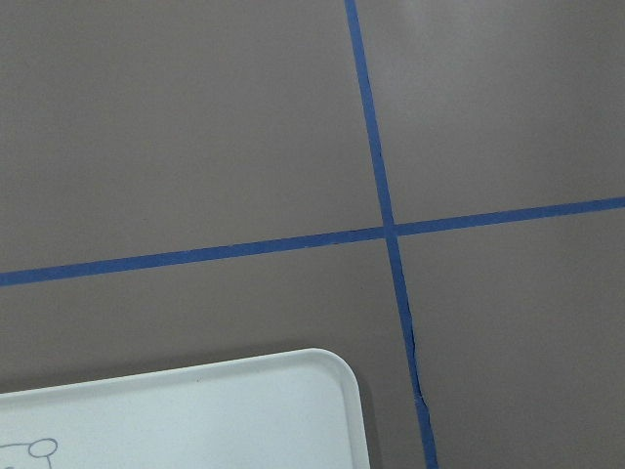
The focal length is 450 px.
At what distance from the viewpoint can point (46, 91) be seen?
1.202 feet

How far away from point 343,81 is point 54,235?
268 millimetres

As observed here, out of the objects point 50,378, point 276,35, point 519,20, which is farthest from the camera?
point 519,20

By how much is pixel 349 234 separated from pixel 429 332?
103mm

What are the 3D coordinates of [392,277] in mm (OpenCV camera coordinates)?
(65, 34, 375)

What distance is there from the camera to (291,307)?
1.182 feet

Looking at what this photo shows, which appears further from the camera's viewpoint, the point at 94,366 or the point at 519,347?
the point at 519,347

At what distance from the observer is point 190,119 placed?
377 millimetres

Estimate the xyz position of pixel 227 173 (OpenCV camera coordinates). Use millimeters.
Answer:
(-71, -52, 373)

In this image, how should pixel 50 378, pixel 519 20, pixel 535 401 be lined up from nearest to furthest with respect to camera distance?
pixel 50 378, pixel 535 401, pixel 519 20

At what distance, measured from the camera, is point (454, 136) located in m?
0.41

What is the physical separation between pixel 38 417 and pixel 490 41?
49.1cm

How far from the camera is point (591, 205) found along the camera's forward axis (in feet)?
1.35

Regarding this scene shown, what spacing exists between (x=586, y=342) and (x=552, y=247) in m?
0.09

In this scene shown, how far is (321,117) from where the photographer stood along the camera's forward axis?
0.39m

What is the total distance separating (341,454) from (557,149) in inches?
12.83

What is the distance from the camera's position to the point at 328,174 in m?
0.38

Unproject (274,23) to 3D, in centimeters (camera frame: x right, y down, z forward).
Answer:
(-3.4, -18.9, 40.3)

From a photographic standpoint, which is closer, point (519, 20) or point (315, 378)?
point (315, 378)

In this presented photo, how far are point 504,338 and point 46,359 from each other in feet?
1.17

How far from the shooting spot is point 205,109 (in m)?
0.38

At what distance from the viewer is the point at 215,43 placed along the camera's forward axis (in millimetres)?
392

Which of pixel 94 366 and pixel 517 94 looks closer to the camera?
pixel 94 366
